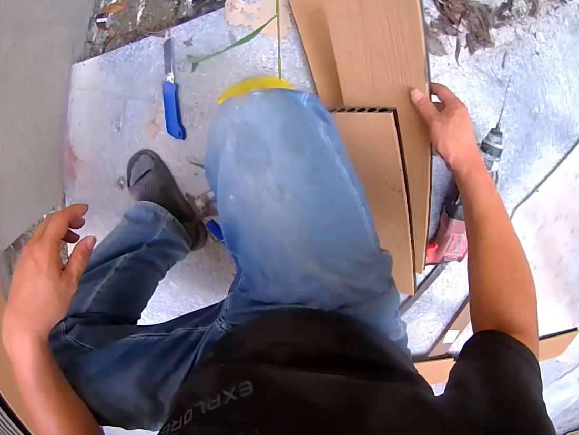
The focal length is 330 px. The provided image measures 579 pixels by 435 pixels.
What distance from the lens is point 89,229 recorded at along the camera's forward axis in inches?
30.49

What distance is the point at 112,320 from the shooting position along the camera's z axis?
1.412 feet

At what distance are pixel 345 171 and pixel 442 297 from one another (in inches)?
26.06

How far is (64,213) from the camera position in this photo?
0.955ft

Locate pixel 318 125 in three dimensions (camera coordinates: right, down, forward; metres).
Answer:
(0.036, -0.114, 0.393)

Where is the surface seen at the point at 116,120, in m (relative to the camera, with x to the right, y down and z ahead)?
(-0.390, -0.227, 0.644)

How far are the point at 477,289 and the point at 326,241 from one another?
0.212 metres

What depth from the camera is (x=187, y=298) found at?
2.901ft

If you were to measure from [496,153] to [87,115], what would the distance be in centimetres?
90.3

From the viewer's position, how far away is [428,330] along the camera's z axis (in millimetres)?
924

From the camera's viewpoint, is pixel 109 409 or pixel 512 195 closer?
pixel 109 409

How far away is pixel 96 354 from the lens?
34.7cm

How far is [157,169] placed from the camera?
65.8cm

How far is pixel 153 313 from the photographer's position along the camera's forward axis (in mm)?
909

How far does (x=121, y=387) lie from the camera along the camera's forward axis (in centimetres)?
34.7

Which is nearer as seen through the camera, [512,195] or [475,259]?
[475,259]

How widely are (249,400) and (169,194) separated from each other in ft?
1.751

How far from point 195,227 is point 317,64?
443mm

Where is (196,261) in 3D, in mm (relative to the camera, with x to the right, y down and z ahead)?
(-242, 112, 822)

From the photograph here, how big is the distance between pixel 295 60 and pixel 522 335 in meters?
0.590
